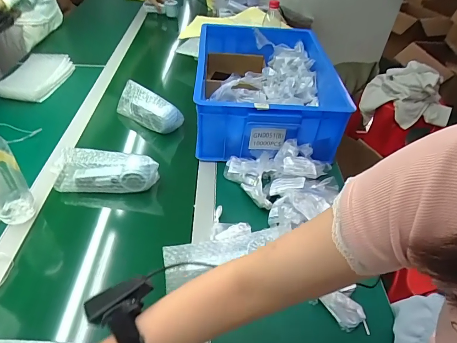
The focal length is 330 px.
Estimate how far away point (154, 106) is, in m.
0.849
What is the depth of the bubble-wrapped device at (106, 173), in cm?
69.9
